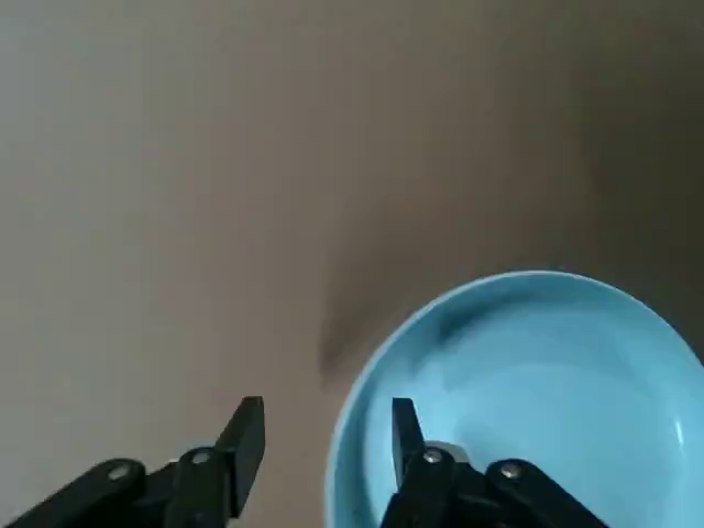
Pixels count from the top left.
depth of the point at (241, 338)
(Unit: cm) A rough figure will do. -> 19 centimeters.
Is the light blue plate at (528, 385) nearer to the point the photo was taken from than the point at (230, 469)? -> No.
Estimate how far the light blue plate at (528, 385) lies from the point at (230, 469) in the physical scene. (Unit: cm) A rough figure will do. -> 14 centimeters.
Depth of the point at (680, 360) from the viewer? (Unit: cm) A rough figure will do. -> 19 centimeters.
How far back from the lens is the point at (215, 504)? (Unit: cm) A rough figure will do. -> 8 centimeters.
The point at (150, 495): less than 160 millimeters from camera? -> Yes.
